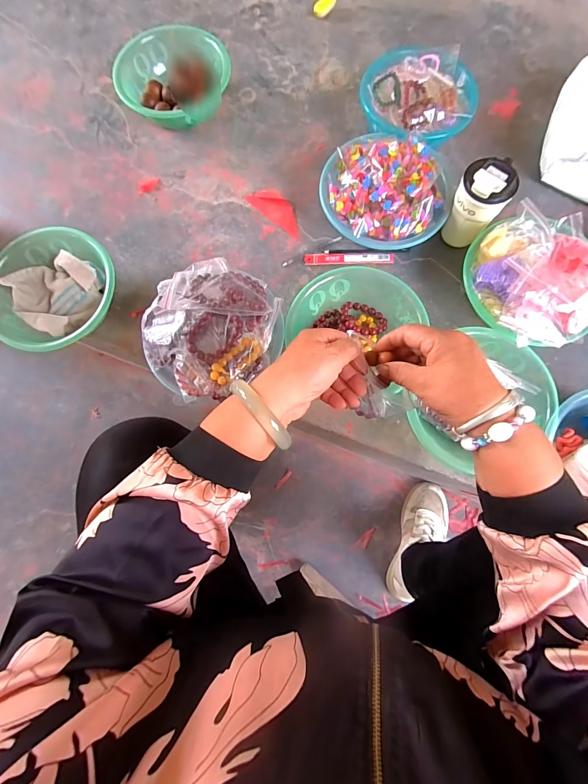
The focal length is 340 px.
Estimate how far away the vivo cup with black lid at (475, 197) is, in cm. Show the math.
Edge pixels: (510, 160), (441, 237)
Real size ≈ 18.7 cm
Size in the image = √((510 − 441)² + (237 − 160)²) = 103 px
Distance from the camera = focal length × real size / size in the image = 340 × 18.7 / 103 = 61.7 cm
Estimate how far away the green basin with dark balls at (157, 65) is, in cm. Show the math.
Edge pixels: (111, 76), (230, 76)
Real size ≈ 25.4 cm
Size in the image = 230 − 111 = 119 px
Distance from the camera = focal length × real size / size in the image = 340 × 25.4 / 119 = 72.6 cm
